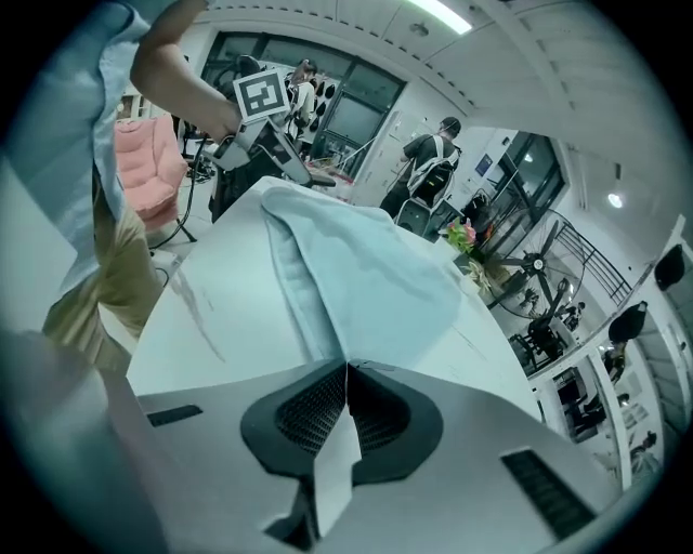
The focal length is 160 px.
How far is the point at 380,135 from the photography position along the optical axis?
2067 mm

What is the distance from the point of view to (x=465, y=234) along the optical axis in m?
0.40

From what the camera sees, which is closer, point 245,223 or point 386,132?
point 245,223

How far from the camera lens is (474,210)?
2.82 metres

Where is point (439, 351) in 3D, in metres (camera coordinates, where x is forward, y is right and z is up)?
(0.199, 0.126, -0.097)

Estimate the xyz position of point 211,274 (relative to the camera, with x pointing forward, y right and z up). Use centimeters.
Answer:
(13.2, -13.2, 0.6)

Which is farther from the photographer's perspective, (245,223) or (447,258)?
(447,258)

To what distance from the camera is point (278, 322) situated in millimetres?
134

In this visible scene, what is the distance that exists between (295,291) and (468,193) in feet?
13.63

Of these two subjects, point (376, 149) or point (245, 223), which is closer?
point (245, 223)

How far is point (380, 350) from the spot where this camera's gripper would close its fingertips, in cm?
7.1

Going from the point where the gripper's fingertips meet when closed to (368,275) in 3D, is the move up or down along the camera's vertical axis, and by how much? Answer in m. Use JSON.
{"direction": "up", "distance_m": 0.061}

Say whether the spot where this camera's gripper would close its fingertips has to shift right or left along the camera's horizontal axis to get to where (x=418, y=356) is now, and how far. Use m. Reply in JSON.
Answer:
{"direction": "right", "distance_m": 0.092}

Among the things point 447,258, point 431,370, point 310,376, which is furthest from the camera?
point 447,258

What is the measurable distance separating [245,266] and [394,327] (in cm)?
18.5

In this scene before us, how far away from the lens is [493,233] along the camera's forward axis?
3.62m

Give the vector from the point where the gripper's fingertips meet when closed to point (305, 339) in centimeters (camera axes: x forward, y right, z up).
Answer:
(2.9, -2.9, 0.2)

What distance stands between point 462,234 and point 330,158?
3084 mm

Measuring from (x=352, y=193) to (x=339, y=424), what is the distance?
9.158ft

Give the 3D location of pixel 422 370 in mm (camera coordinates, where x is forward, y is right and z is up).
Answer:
(164, 86, -103)

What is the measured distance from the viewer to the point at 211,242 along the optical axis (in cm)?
15.5

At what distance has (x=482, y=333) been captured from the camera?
0.30 meters

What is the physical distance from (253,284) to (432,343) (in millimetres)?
232

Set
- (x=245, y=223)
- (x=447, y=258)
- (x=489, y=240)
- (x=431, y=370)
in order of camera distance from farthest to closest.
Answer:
(x=489, y=240) > (x=447, y=258) > (x=245, y=223) > (x=431, y=370)

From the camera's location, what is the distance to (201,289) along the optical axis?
117 mm

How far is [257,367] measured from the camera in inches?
4.00

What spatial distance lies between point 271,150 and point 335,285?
0.731 feet
